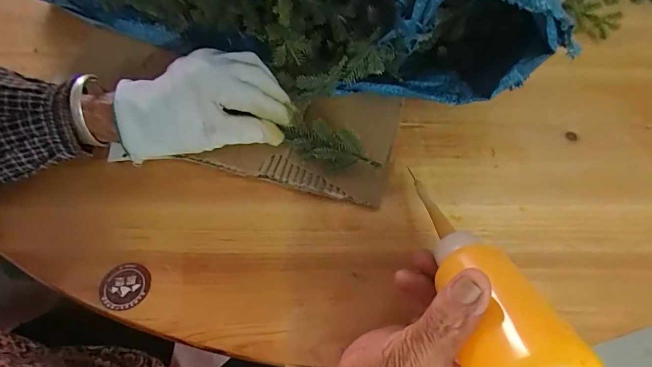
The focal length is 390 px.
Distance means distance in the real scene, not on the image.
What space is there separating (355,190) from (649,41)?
41.0 centimetres

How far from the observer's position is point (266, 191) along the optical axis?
322mm

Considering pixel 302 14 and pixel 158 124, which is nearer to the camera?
pixel 158 124

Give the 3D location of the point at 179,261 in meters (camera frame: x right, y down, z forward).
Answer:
(-0.108, 0.058, 0.291)

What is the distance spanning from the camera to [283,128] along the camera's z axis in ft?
1.07

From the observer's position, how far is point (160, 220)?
0.30 meters

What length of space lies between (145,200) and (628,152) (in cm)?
43.1

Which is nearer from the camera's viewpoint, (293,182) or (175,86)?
(175,86)

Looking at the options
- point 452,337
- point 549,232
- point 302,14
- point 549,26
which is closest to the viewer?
point 452,337

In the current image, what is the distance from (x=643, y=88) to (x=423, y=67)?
0.25 metres

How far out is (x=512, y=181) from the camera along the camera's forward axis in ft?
1.10

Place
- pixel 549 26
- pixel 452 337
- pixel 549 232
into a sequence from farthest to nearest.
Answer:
pixel 549 232 → pixel 549 26 → pixel 452 337

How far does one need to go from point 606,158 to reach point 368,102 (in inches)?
8.91

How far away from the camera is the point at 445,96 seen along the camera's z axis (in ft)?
1.11

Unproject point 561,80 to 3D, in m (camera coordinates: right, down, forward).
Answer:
(0.244, -0.106, 0.397)

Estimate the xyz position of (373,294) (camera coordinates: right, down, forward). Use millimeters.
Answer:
(34, 80, 279)

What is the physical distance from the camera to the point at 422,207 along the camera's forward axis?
31.9 cm

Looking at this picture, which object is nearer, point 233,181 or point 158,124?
point 158,124

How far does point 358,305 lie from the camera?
275mm

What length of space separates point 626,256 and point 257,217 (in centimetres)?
29.6

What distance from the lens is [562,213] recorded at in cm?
31.9

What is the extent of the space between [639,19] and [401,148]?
37.0 centimetres

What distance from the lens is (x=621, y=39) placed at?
0.44 m
